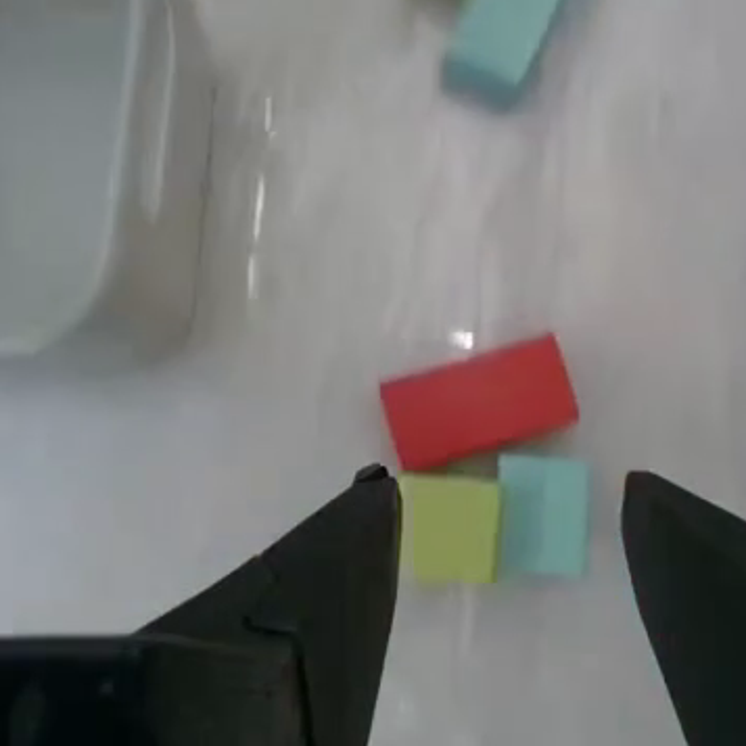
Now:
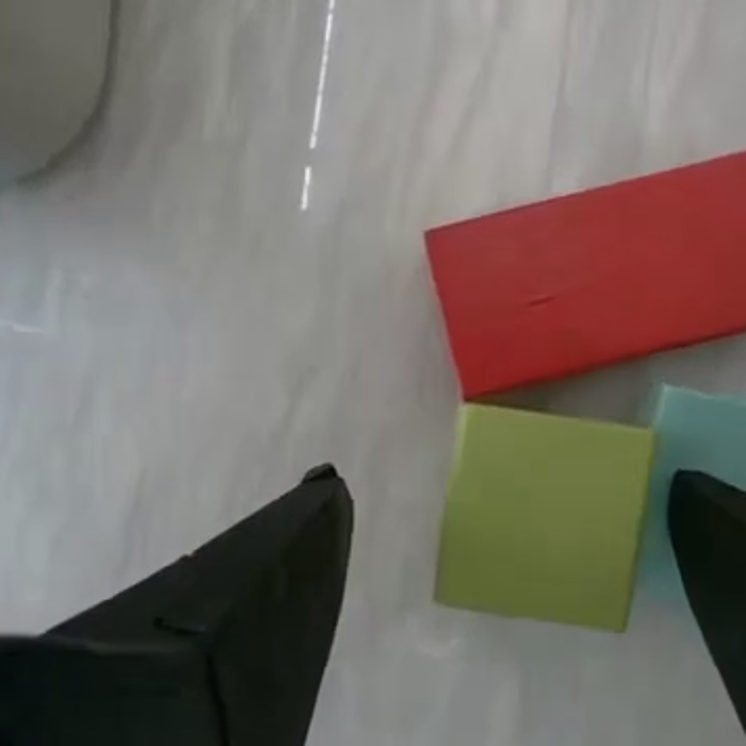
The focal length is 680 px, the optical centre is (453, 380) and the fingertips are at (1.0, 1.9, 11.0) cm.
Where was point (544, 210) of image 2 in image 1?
[441, 370]
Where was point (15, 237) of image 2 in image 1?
[147, 390]
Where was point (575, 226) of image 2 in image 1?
[458, 378]
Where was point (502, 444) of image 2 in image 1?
[423, 493]
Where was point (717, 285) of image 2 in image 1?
[531, 406]
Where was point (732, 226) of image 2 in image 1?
[537, 376]
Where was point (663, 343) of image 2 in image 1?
[505, 437]
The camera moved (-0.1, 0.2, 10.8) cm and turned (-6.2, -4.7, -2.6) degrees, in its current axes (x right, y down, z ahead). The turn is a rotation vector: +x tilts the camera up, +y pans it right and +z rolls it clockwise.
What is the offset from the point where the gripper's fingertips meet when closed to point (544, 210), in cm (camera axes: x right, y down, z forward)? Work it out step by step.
Match in image 1: (441, 370)
Lens distortion: small
Corrected for the turn = (441, 370) rotated by (6.2, 4.7, 2.6) degrees = (499, 297)
Parallax in y = 297 − 210 = 87 px
Pixels from centre = 297 − 380 = -83 px
Depth = (focal length × move down − pixels from centre × move ahead) ÷ parallax = (680 × 0.2 − (-83) × 10.8) ÷ 87 = (136 − (-896.4)) ÷ 87 = 1032.4 ÷ 87 = 11.9 cm
Right of the camera = (x − centre x) × depth ÷ focal length = (544 − 453) × 11.9 ÷ 680 = 1.6 cm
Down from the camera = (y − centre y) × depth ÷ focal length = (210 − 380) × 11.9 ÷ 680 = -3.0 cm
From the fingertips = (right, down, depth) − fingertips = (1.6, -3.0, 11.9) − (1.0, 1.9, 11.0) = (0.6, -4.9, 0.9) cm
Would closing now pinch that exact spot? no
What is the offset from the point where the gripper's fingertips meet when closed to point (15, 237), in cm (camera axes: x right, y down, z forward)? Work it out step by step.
Match in image 1: (147, 390)
Lens distortion: small
Corrected for the turn = (147, 390) rotated by (6.2, 4.7, 2.6) degrees = (212, 305)
Parallax in x = 212 − 15 = 197 px
Pixels from centre = 212 − 453 = -241 px
Depth = (focal length × move right − pixels from centre × move ahead) ÷ parallax = (680 × (-0.1) − (-241) × 10.8) ÷ 197 = (-68 − (-2602.8)) ÷ 197 = 2534.8 ÷ 197 = 12.9 cm
Right of the camera = (x − centre x) × depth ÷ focal length = (15 − 453) × 12.9 ÷ 680 = -8.3 cm
Down from the camera = (y − centre y) × depth ÷ focal length = (237 − 380) × 12.9 ÷ 680 = -2.7 cm
From the fingertips = (right, down, depth) − fingertips = (-8.3, -2.7, 12.9) − (1.0, 1.9, 11.0) = (-9.3, -4.6, 1.9) cm
Would closing now pinch that exact spot? no
